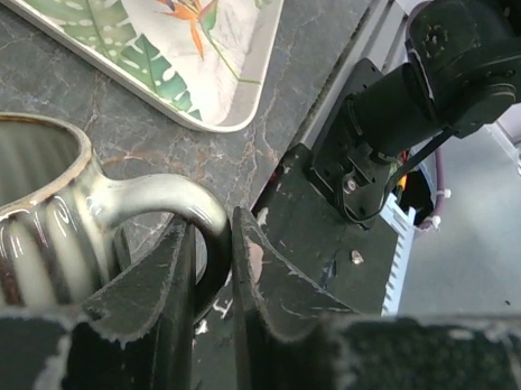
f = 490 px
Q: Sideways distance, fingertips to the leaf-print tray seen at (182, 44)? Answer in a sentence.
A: Compared with the fingertips, the leaf-print tray seen at (182, 44) sits off to the side by 2.3 cm to the left.
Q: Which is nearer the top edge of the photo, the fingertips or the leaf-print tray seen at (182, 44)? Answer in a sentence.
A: The leaf-print tray seen at (182, 44) is closer to the top edge than the fingertips.
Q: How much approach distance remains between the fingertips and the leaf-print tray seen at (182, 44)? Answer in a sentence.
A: Along the tool axis, the leaf-print tray seen at (182, 44) sits beyond the tool tip by 18.7 cm.
